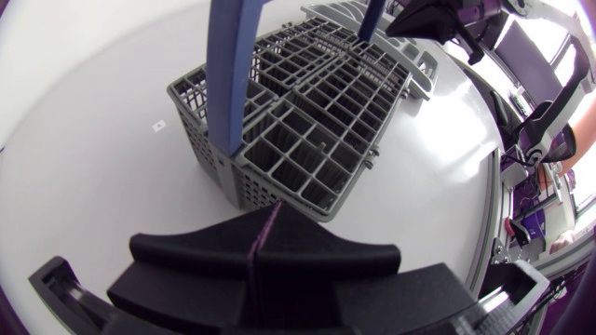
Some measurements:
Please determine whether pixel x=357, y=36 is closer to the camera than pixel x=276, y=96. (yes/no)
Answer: no
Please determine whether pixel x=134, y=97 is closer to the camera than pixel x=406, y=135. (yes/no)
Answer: yes
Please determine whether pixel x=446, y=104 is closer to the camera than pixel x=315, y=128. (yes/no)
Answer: no
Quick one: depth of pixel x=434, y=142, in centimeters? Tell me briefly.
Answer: From the viewpoint of this photo, pixel x=434, y=142 is 33.2 centimeters away.
